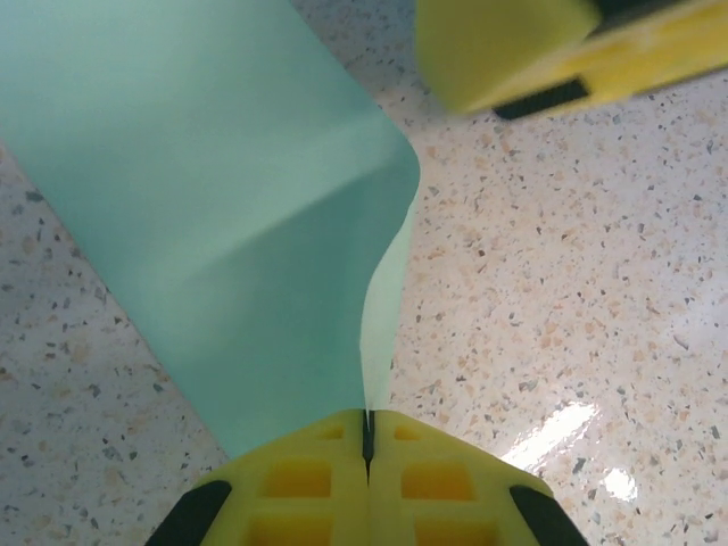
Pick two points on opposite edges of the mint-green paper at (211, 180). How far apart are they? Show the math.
Real size ≈ 10.1 cm
Endpoints: (93, 265), (353, 81)
Size in the image = √((353 − 93)² + (265 − 81)²) = 319 px
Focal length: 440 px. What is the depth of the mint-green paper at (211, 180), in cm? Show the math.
Depth = focal length × real size / size in the image = 440 × 10.1 / 319 = 13.9 cm
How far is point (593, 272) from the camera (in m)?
0.148
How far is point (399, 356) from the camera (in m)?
0.136
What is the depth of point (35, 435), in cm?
12.1
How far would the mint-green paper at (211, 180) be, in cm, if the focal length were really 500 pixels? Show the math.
Depth = focal length × real size / size in the image = 500 × 10.1 / 319 = 15.8 cm
